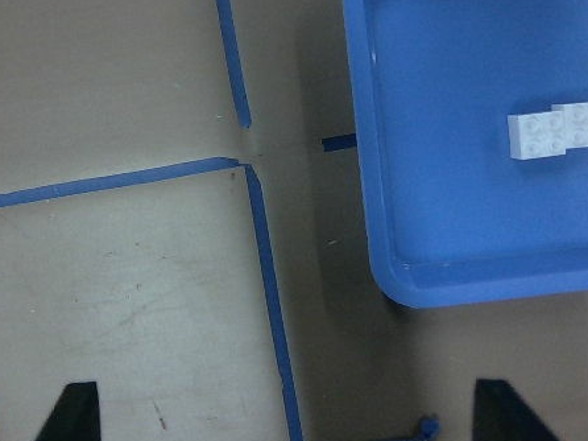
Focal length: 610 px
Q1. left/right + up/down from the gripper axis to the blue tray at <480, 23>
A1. 6.5 inches right / 5.2 inches up

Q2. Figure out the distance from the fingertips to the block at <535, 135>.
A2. 13.9 inches

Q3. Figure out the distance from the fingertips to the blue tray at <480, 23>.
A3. 14.8 inches

